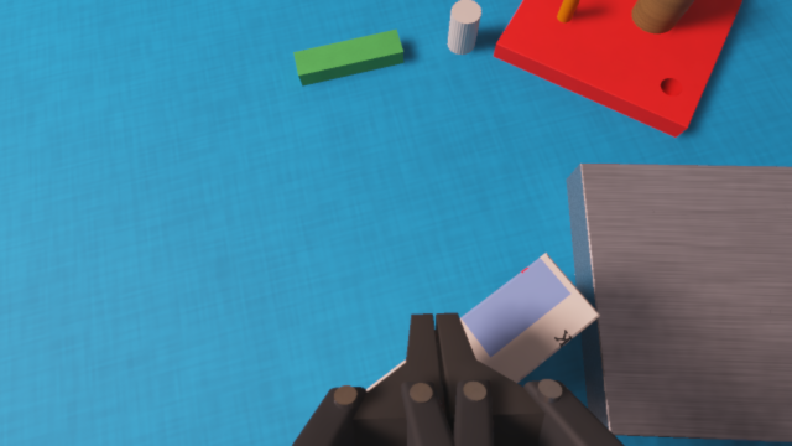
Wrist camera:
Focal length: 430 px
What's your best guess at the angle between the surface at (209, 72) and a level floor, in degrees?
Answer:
About 0°.
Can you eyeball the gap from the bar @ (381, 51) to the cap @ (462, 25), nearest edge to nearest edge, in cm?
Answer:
About 3 centimetres.
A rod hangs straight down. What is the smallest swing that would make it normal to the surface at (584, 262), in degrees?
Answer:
About 89°.
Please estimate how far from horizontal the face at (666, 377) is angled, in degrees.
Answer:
About 0°.
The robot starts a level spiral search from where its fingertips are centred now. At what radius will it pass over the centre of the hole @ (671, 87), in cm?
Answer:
About 20 centimetres.
